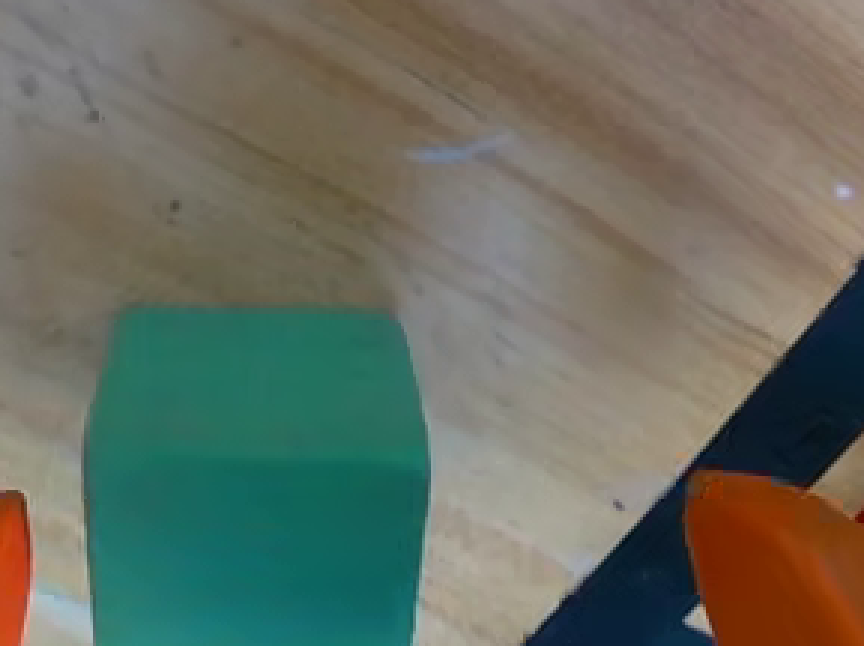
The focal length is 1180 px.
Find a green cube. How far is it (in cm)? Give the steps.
Location: (255, 438)
Endpoints: (88, 512), (426, 512)
Size in pixels = 426 - 88 = 338 px
Real size ~ 3.9 cm
Depth = focal length * real size / size in pixels = 1180 * 3.9 / 338 = 13.6 cm
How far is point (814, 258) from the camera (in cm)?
16.5
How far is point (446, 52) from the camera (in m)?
0.149
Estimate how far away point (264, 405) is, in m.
0.143
